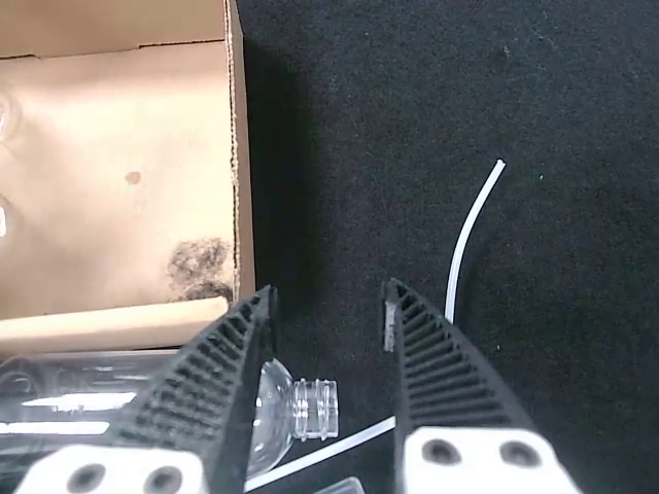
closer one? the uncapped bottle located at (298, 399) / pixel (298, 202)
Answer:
uncapped bottle located at (298, 399)
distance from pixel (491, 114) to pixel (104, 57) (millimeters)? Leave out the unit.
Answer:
187
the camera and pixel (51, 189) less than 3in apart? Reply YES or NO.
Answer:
NO.
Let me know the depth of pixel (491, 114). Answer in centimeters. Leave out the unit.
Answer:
21.5
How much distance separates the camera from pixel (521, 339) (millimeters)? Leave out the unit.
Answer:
182
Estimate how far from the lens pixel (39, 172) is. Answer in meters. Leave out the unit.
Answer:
0.210
